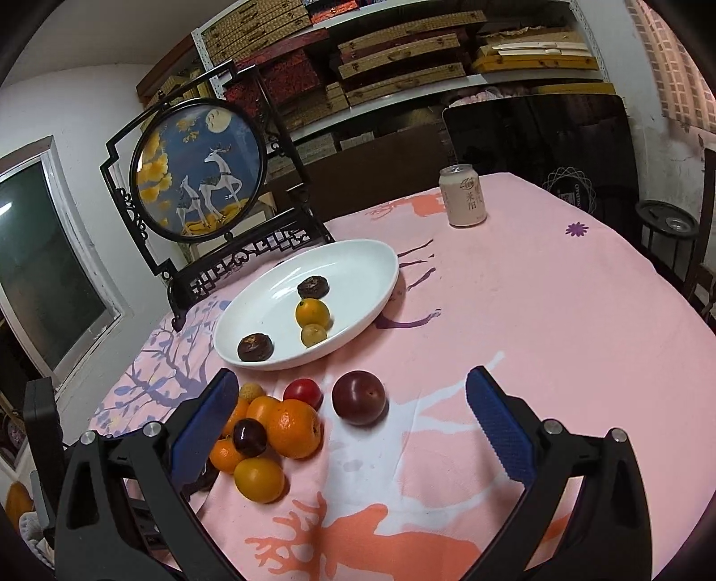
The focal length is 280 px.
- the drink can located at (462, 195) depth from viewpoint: 0.368 m
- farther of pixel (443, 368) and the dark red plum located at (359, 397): pixel (443, 368)
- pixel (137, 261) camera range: 1.129 m
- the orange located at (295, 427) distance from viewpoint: 0.171 m
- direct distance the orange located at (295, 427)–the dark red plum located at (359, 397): 0.050 m
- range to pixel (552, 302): 0.206 m
